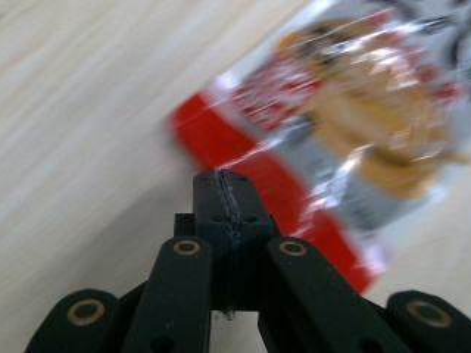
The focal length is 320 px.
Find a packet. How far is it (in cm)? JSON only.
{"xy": [342, 115], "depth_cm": 12.9}
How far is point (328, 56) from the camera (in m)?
0.132
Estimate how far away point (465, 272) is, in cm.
12.2
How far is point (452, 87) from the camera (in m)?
0.131
